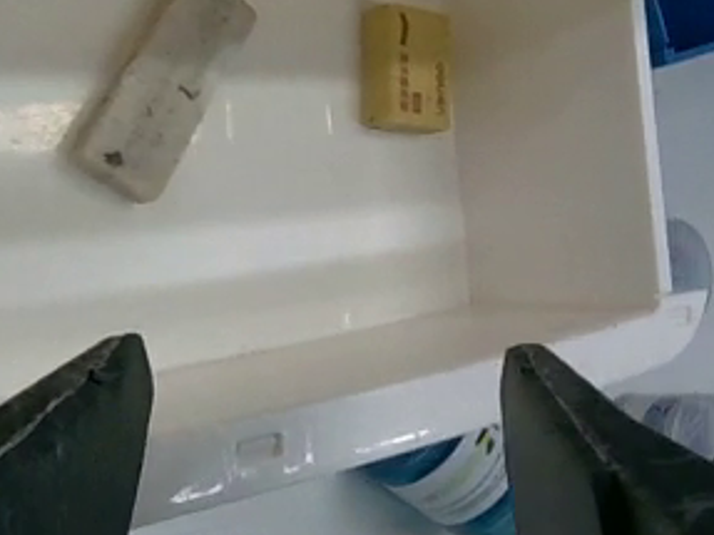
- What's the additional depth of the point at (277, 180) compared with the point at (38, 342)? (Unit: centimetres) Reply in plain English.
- Subtracting the depth of the point at (38, 342) from that of the point at (277, 180) gives 4 centimeters.
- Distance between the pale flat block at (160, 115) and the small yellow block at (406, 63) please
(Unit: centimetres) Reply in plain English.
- Between the pale flat block at (160, 115) and the small yellow block at (406, 63), the distance is 7 centimeters.
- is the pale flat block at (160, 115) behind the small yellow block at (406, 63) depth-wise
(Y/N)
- N
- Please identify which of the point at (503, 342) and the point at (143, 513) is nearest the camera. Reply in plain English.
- Between the point at (503, 342) and the point at (143, 513), the lens is nearest to the point at (143, 513).
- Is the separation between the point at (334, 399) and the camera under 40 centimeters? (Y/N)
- Y
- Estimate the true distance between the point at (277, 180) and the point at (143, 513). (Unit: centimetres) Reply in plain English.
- distance from the point at (277, 180) to the point at (143, 513) is roughly 11 centimeters
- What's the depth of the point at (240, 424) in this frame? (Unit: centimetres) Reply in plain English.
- The camera depth at the point at (240, 424) is 17 centimeters.
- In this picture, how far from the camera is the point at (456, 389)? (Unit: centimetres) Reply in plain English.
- Measured from the camera, the point at (456, 389) is 20 centimeters away.
